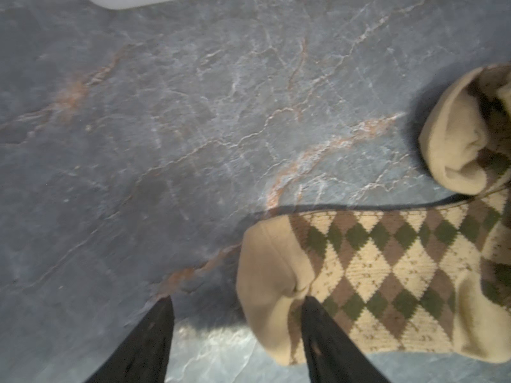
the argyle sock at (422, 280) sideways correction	right 5 inches
